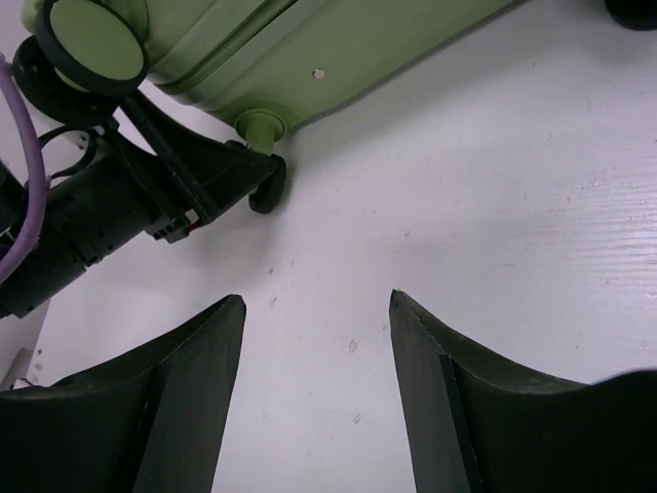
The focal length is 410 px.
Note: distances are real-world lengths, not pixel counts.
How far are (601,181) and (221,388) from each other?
0.21 m

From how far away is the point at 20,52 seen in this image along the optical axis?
0.21 m

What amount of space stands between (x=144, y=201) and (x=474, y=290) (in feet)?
0.72

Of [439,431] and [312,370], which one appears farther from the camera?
[312,370]

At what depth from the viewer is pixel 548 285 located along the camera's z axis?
0.21 metres

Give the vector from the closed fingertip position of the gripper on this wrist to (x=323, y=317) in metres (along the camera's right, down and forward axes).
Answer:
(-0.001, 0.034, 0.148)

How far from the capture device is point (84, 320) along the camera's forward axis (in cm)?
55.1

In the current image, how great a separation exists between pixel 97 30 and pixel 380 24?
0.17 metres

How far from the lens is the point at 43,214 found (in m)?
0.22

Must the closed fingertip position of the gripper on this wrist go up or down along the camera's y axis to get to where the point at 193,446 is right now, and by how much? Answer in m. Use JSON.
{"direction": "down", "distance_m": 0.028}

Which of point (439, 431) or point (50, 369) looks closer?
point (439, 431)

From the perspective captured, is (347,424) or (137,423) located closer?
(137,423)

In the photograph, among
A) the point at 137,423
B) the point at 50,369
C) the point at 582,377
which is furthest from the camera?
the point at 50,369

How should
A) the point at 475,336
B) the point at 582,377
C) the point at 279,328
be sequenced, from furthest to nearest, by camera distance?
the point at 279,328 → the point at 475,336 → the point at 582,377

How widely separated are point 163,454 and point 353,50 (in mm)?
270

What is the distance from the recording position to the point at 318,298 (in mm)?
305

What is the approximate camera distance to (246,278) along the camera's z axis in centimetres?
36.4

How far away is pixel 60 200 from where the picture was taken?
24.8cm

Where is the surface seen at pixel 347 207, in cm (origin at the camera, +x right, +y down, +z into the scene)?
(1.2, -2.8, 31.5)

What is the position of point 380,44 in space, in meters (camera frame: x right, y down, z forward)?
(0.033, -0.137, 0.277)

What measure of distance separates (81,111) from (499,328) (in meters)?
0.26

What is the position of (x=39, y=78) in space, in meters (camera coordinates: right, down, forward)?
(-0.157, -0.089, 0.216)

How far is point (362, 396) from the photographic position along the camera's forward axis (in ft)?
0.85

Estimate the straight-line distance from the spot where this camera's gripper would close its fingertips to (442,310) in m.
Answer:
0.12

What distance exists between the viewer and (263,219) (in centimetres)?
37.5

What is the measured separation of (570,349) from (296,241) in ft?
0.69

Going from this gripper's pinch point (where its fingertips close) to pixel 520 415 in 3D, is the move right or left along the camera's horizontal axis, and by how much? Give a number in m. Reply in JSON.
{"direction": "right", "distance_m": 0.027}
